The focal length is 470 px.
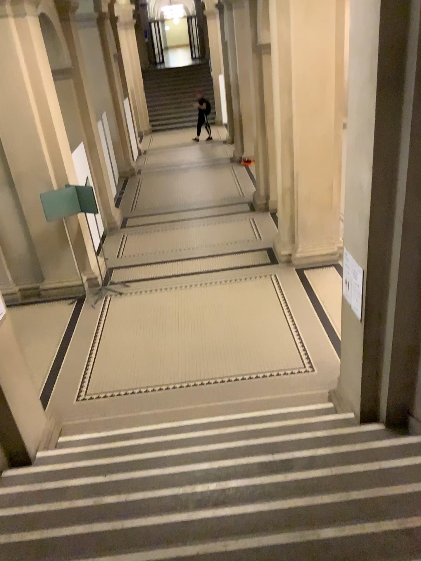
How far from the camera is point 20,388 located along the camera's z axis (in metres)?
3.95

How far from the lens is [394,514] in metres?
2.62

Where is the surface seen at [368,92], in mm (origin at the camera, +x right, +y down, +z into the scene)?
(1012, -1162, 2969)

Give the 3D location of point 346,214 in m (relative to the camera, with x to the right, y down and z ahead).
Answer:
(1.05, -0.46, 3.59)

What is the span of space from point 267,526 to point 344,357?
1803 mm

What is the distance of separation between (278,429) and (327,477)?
1.09m

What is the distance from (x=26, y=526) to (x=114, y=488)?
638mm

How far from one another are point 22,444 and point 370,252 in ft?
10.7

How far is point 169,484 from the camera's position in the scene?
3.31 meters

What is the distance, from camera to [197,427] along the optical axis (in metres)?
4.48

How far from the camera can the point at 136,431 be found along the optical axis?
452cm

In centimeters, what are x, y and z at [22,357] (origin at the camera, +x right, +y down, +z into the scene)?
(-169, 74, 419)

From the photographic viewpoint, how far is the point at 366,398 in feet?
12.8

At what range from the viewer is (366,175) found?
3.26m

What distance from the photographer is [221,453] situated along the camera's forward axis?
375cm

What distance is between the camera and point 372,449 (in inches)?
138
